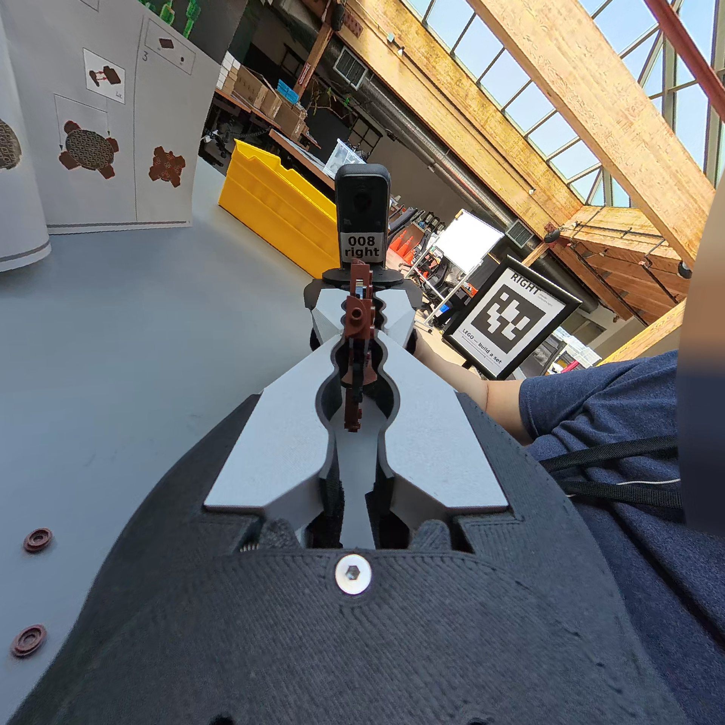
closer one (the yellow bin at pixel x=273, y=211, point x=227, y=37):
point x=227, y=37
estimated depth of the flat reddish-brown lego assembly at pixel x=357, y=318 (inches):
4.8
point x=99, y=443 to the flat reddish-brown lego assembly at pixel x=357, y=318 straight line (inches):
6.1
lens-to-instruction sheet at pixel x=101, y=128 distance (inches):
9.9
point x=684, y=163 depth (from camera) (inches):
141.2
